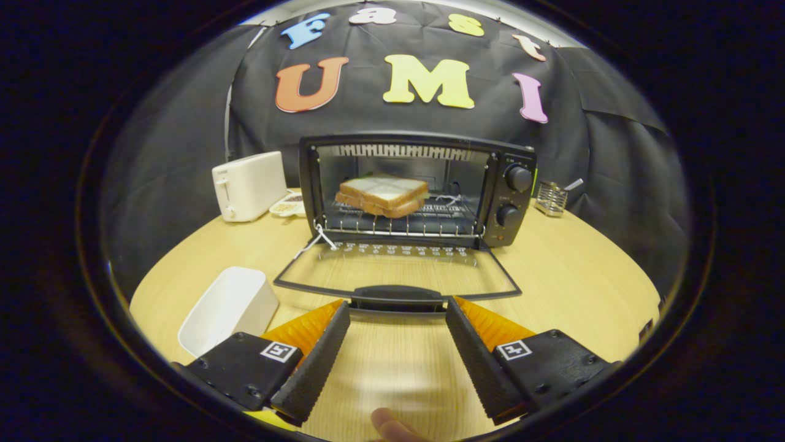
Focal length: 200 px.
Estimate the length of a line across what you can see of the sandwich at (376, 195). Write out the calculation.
Real span ≈ 12.8 cm
Edge pixels: (337, 192), (424, 200)
Span in pixels = √((424 - 337)² + (200 - 192)²) = 87 px
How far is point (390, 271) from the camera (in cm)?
25.2
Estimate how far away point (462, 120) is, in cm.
60.1
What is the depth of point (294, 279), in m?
0.222
